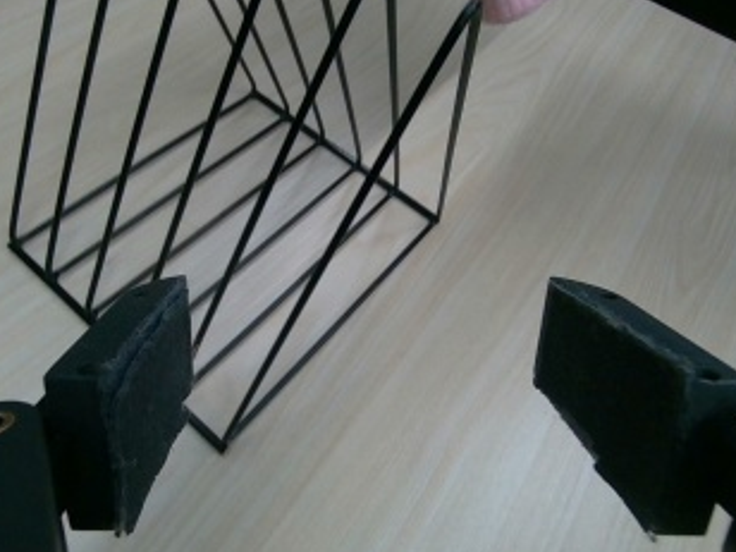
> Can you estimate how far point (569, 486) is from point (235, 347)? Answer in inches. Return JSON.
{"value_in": 7.2}
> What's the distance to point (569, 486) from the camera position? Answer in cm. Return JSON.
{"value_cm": 26.7}
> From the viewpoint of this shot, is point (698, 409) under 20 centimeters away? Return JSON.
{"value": true}
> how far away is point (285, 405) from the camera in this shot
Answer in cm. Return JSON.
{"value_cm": 25.5}
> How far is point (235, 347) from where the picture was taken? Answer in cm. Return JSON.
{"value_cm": 26.4}
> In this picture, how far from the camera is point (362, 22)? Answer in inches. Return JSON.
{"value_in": 17.3}
